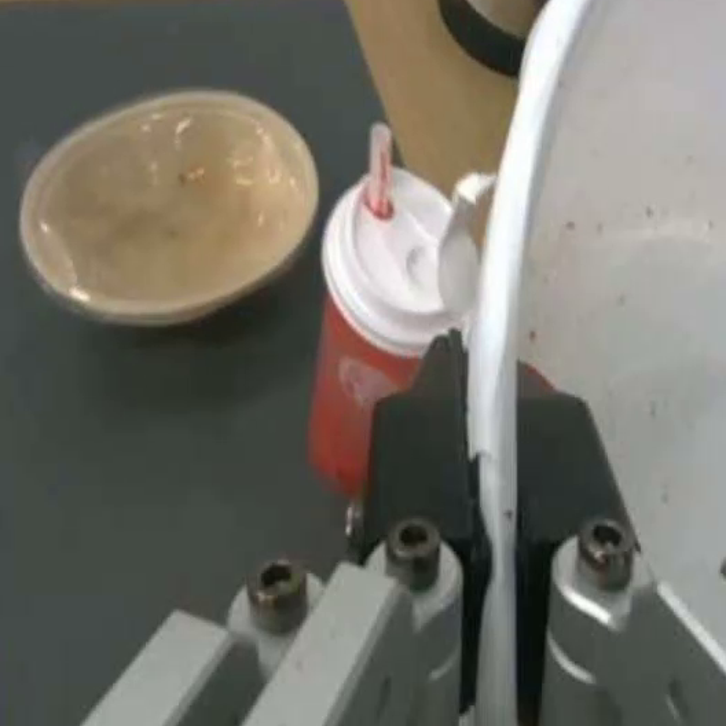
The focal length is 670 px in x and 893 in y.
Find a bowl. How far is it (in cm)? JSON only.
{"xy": [173, 202], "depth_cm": 53.5}
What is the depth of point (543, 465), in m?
0.10
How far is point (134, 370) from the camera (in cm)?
49.8
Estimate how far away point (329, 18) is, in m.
0.70
